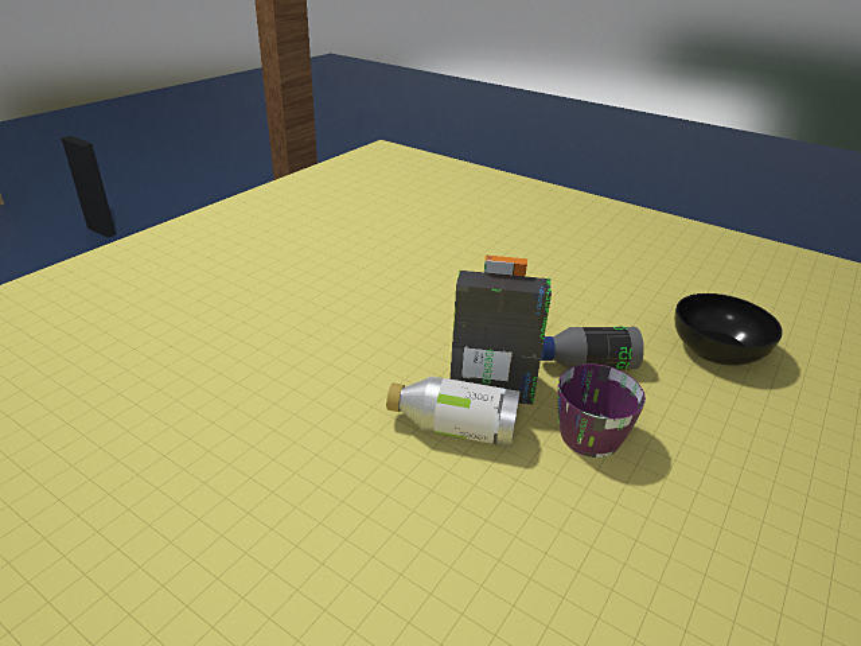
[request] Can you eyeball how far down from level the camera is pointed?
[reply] 34°
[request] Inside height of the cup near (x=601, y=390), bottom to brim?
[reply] 6.1cm
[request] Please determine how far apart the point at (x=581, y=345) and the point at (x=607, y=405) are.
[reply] 8.5cm
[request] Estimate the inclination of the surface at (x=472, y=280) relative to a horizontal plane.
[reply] 2°
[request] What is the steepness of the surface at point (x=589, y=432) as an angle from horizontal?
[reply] 80°
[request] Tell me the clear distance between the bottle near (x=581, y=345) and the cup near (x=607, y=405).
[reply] 6.0cm
